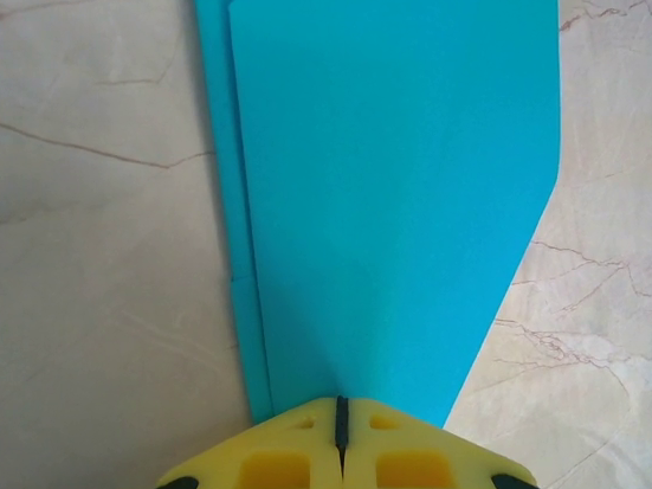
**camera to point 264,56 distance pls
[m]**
That's 0.075 m.

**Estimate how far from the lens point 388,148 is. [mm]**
Roughly 92 mm from the viewpoint.

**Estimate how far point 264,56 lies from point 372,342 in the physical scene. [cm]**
5.8 cm or so.

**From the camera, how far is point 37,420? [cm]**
It's about 6.4 cm away.

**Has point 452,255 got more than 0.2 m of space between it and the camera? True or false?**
false

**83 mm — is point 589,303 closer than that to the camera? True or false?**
false

